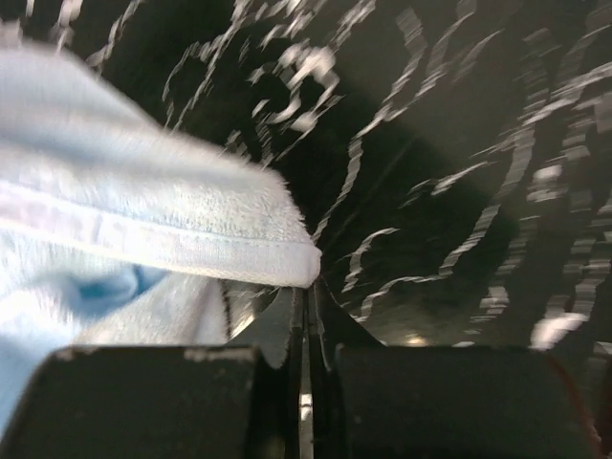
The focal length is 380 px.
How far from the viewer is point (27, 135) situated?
0.503ft

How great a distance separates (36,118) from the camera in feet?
0.522

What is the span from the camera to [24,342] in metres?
0.152

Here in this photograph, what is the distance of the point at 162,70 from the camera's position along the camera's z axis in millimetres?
186

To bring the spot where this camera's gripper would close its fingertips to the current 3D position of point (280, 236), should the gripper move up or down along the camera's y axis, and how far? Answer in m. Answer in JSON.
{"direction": "up", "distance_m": 0.018}

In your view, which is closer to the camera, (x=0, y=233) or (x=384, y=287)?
(x=0, y=233)

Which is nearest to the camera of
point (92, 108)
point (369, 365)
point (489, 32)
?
point (369, 365)

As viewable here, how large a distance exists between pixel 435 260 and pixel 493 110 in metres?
0.084

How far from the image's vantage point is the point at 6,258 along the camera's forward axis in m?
0.145

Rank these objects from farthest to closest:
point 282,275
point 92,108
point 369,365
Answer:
1. point 92,108
2. point 282,275
3. point 369,365

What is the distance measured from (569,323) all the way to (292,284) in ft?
0.551

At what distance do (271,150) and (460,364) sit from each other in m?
0.170

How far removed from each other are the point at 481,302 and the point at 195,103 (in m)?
0.182

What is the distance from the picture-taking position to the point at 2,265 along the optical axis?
0.145 meters

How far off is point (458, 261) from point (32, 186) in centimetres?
19.4

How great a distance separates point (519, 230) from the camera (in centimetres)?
19.9

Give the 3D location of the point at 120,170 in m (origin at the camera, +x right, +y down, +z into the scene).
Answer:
(-0.074, -0.025, 0.147)

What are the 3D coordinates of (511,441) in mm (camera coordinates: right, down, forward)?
(16, 16, 29)

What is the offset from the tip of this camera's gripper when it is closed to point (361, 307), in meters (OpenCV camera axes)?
(0.029, 0.020, 0.048)

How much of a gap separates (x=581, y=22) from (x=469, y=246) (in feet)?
0.426

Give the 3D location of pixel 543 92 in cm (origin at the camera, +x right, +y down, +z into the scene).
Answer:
(12.3, -7.4, 19.5)

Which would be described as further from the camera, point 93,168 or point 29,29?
point 29,29

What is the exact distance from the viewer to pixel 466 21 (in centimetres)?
19.1

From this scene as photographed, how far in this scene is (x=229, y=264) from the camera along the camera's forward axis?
13.2cm

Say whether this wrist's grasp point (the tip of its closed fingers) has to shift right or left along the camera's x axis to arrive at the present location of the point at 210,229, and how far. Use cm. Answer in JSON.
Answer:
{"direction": "left", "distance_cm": 3.4}

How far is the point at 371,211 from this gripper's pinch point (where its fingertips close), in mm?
64

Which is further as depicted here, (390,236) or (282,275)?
(390,236)
